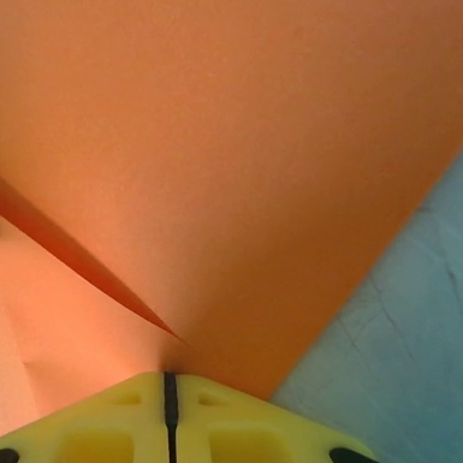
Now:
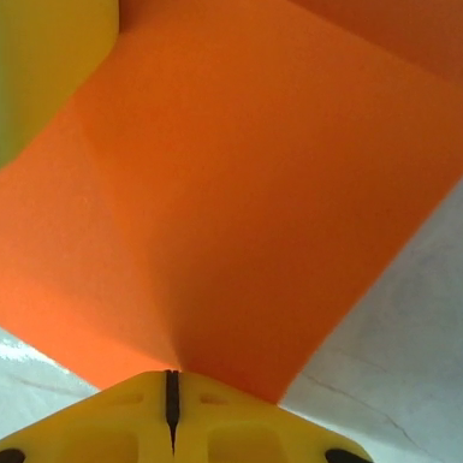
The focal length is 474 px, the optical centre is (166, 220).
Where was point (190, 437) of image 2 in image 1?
on the gripper
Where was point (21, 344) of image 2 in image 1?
hidden
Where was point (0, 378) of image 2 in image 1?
hidden
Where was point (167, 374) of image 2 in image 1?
on the gripper
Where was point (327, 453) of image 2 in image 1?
on the gripper
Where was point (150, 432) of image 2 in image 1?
on the gripper
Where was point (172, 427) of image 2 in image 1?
on the gripper
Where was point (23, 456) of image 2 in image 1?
on the gripper
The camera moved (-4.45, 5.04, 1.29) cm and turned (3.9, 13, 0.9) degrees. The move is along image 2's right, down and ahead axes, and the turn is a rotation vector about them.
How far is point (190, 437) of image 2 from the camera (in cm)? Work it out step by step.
In image 1: it moves with the camera, so can't triangulate
Estimated depth ≈ 6.6 cm
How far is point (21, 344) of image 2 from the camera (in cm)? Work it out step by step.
In image 1: hidden, so can't triangulate
Estimated depth ≈ 11.8 cm
